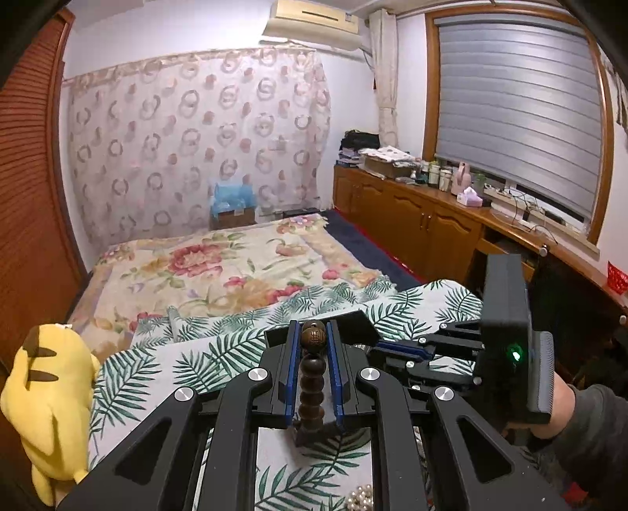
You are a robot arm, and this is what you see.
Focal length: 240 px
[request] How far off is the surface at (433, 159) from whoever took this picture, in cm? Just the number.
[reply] 171.5
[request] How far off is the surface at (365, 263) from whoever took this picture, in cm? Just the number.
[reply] 107.8
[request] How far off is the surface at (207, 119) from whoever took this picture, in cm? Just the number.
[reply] 151.1
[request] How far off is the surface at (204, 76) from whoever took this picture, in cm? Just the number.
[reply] 130.1
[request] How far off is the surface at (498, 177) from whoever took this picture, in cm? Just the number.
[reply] 127.4
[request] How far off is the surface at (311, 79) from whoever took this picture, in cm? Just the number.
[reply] 166.0
